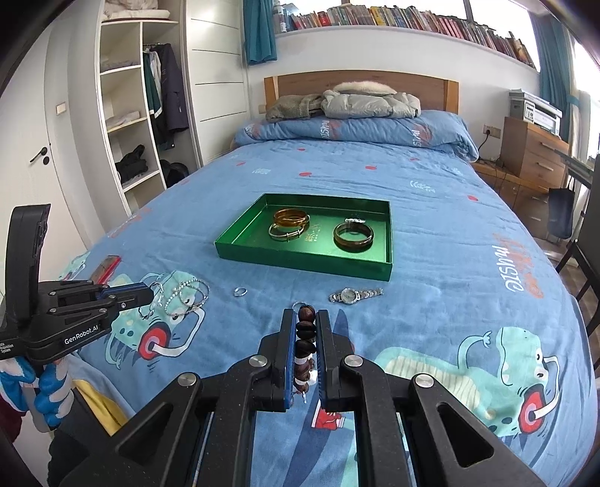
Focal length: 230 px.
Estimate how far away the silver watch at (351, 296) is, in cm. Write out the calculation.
Real size ≈ 6.4 cm
Edge pixels: (329, 296), (374, 296)
Size in pixels = 374 − 329 = 45 px
Distance = focal length × real size ÷ size in pixels = 230 × 6.4 ÷ 45 = 32.7 cm
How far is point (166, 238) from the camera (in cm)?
49.2
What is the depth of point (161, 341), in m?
0.28
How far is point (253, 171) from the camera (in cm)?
82.4
